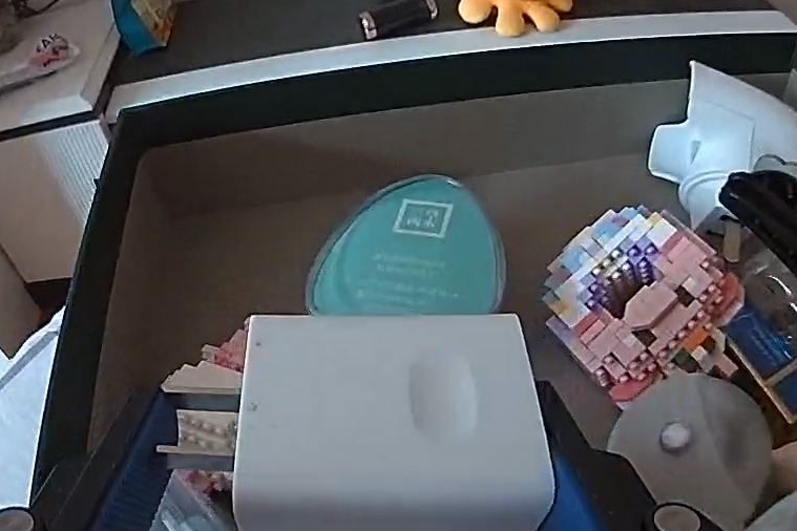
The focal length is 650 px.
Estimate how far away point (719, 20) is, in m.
0.91
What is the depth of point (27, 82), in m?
0.93
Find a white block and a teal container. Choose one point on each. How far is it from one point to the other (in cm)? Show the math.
White block: at (383, 430), depth: about 9.4 cm
Teal container: at (418, 251), depth: about 18.2 cm
Gap in the image plane: about 2.9 cm
Depth gap = 18.2 - 9.4 = 8.8 cm
Straight-line distance = sqrt(gap in the image plane^2 + depth gap^2) = sqrt(2.9^2 + 8.8^2) = 9.3 cm
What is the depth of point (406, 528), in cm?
8.9
